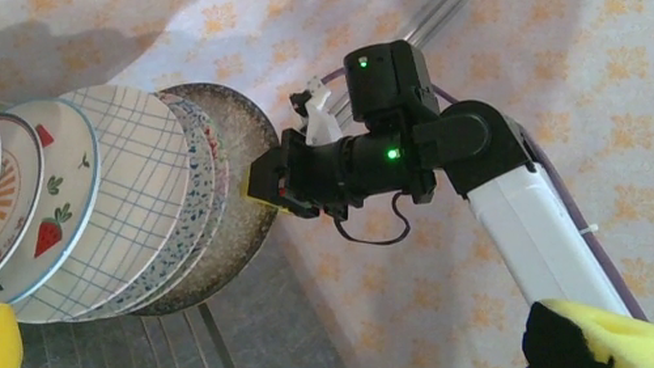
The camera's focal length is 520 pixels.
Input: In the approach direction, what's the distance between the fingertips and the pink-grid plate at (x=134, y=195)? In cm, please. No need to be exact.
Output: 35cm
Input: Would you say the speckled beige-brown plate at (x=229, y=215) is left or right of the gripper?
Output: Left
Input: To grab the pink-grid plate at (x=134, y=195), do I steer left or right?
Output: Left
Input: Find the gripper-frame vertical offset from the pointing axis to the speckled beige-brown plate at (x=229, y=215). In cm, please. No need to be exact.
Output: Down by 22cm
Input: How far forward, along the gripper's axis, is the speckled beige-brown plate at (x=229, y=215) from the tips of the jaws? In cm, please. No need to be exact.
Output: 36cm
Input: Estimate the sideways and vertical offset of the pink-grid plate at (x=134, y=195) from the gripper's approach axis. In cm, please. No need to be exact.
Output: Left by 13cm and down by 19cm
